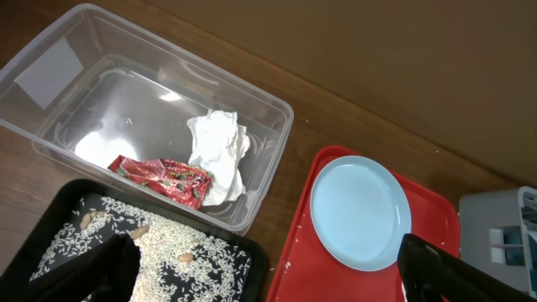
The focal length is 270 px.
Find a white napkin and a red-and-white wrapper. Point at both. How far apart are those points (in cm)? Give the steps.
White napkin: at (217, 151), depth ≈ 39.0 cm
Red-and-white wrapper: at (164, 178), depth ≈ 37.8 cm
Difference across the image ≈ 8.2 cm
Depth difference = 39.0 − 37.8 = 1.2 cm
Total distance = √(difference across the image² + depth difference²) = √(8.2² + 1.2²) = 8.3 cm
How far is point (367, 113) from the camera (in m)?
0.546
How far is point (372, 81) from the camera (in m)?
0.485
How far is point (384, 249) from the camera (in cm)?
44.6
